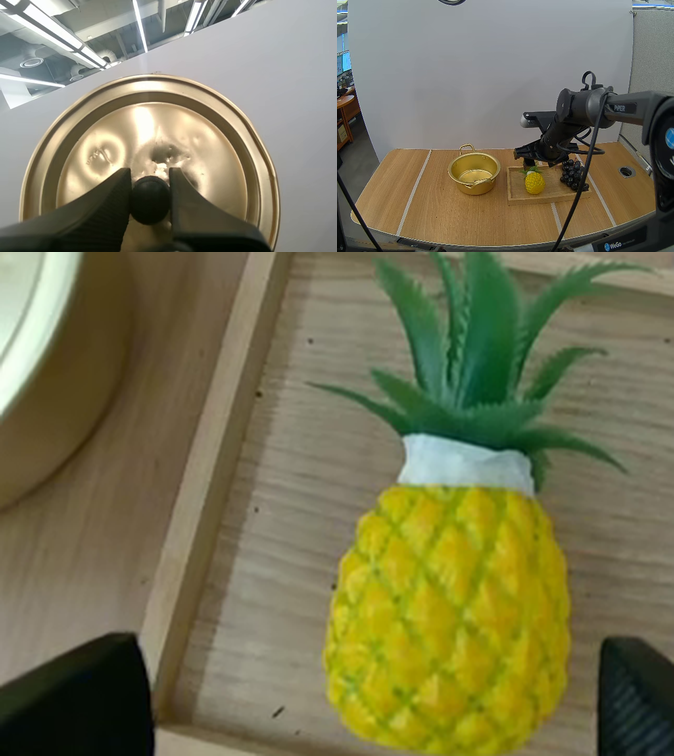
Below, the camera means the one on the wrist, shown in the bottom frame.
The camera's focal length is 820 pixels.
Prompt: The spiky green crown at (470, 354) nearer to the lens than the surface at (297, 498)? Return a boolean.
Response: True

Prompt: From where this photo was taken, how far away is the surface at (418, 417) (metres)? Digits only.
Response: 0.189

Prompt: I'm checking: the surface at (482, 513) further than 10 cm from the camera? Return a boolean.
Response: True

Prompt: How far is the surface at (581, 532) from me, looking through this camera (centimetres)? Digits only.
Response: 22.2

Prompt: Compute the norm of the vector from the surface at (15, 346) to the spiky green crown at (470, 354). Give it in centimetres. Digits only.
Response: 10.4

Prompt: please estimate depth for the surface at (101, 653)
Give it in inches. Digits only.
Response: 4.4

